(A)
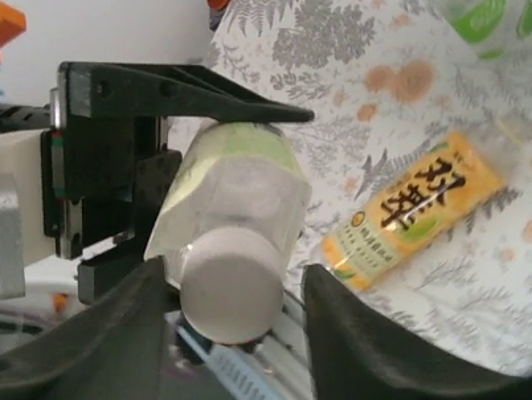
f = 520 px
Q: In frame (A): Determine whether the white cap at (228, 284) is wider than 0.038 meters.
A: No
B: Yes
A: A: No
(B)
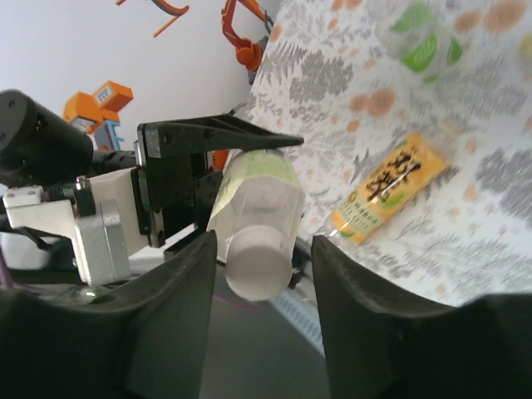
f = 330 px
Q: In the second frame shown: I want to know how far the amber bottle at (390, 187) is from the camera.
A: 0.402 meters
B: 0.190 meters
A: A: 0.402 meters
